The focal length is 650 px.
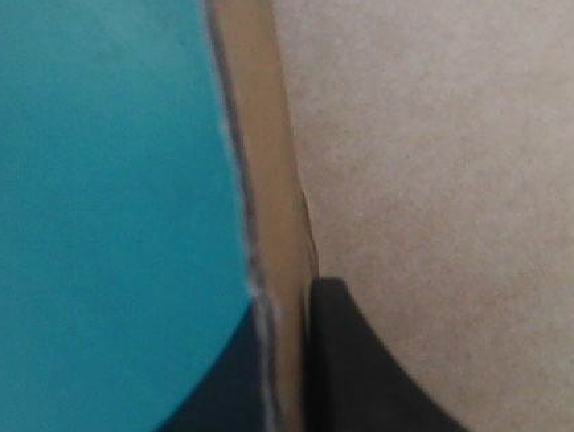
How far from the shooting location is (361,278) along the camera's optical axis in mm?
264

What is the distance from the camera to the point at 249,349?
0.09m

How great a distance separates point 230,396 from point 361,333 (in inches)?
0.95

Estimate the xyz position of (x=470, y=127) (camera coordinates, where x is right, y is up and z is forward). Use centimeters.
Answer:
(6.3, 3.0, 22.4)

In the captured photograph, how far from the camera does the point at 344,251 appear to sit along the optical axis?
0.26m

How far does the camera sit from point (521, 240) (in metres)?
0.23

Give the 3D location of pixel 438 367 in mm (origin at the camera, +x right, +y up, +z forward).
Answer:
(59, -58, 260)

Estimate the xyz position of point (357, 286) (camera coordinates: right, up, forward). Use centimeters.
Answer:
(2.8, -2.8, 26.2)

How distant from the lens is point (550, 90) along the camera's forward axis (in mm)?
213

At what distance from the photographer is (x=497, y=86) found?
0.708 ft

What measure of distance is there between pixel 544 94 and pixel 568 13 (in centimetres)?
2.6

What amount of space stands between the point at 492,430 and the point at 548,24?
0.15 meters

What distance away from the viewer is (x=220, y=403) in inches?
3.16

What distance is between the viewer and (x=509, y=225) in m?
0.23

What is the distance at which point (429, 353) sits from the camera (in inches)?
10.23
